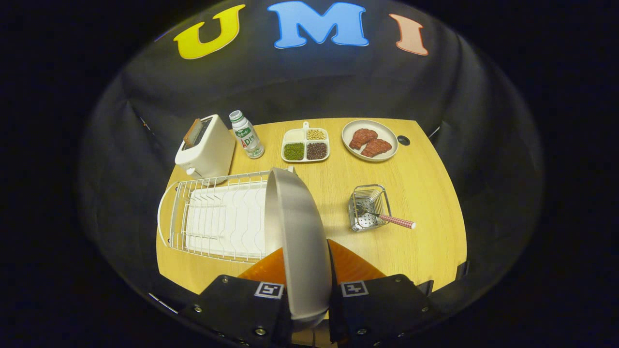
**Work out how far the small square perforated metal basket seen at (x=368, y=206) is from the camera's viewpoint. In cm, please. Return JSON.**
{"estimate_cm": 40}

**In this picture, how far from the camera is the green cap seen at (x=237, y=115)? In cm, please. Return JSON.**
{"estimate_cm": 36}

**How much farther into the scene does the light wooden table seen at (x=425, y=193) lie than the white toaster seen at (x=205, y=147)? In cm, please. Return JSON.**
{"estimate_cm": 6}

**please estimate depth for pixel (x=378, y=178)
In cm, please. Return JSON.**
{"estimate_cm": 46}

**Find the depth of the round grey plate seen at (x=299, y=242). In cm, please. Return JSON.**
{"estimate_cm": 8}

